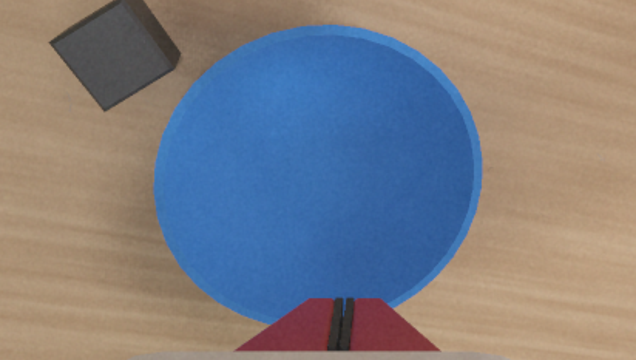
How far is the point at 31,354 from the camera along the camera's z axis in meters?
0.263

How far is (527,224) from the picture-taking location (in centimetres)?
26.5

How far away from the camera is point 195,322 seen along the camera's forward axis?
265mm

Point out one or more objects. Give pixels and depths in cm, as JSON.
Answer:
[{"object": "block", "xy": [118, 50], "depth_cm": 19.8}, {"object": "bowl", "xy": [317, 172], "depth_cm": 24.2}]

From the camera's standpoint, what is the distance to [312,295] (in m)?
0.243

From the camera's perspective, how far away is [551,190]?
26.0 cm
